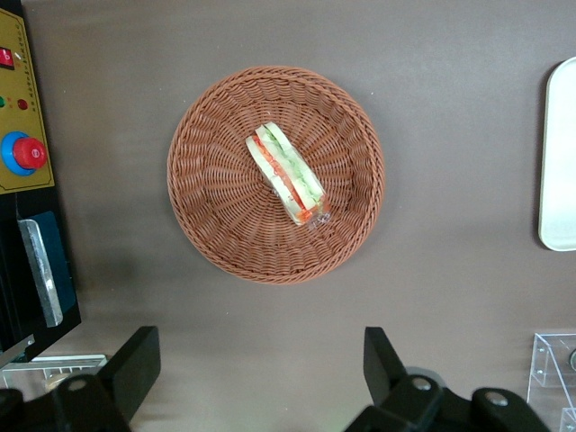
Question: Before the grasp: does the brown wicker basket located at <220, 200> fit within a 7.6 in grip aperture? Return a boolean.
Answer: False

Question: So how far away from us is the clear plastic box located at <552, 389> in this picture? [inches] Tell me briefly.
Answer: Depth: 22.8 in.

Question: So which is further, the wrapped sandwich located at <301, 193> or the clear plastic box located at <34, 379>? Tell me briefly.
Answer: The clear plastic box, it's more distant.

